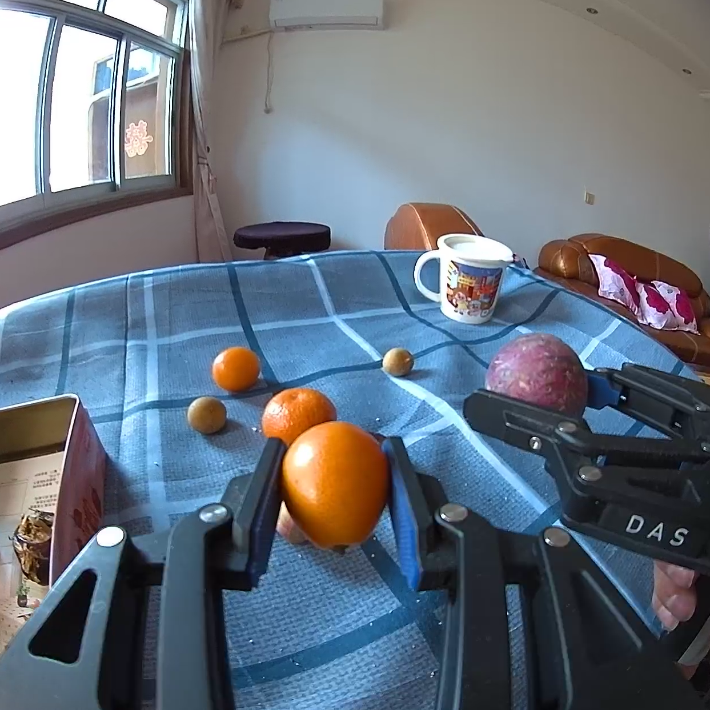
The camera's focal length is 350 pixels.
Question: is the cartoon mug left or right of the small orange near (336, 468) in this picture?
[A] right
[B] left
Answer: [A] right

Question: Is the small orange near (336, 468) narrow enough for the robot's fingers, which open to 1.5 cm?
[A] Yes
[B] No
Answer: [B] No

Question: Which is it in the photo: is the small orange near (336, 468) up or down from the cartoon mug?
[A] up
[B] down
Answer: [B] down

